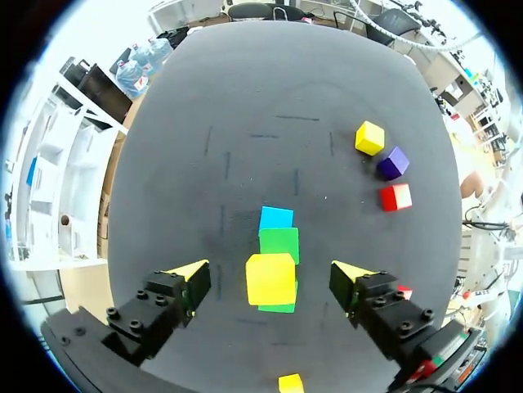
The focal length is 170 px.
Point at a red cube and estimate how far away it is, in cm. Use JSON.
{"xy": [395, 196], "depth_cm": 16.4}
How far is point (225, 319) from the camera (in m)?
0.17
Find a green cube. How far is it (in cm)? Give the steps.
Location: (276, 241)
Opposite edges: (260, 247), (298, 246)
Apparent size = √((298 - 260)² + (247 - 246)²) = 38 px
True size ≈ 3.0 cm
Depth = focal length × true size / apparent size = 170 × 3.0 / 38 = 13.4 cm
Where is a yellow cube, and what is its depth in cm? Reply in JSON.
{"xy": [369, 134], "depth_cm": 17.5}
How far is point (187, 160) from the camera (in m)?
0.21
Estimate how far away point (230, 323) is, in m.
0.17
